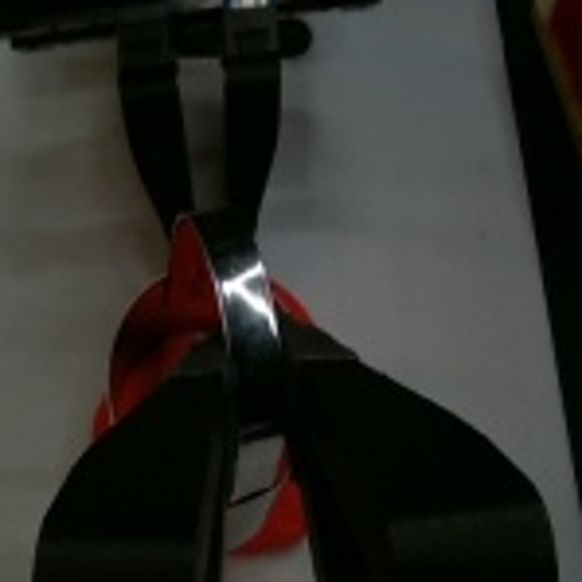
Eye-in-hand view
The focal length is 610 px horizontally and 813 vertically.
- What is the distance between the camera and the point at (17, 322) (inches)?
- It's 10 in away.
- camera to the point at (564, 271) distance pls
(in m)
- Close to 0.27 m.
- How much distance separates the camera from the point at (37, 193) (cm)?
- About 27 cm from the camera.
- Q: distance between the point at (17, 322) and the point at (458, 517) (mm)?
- Roughly 216 mm in a straight line.
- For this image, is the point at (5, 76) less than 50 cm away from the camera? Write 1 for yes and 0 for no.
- 1
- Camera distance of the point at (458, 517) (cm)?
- Around 8 cm.
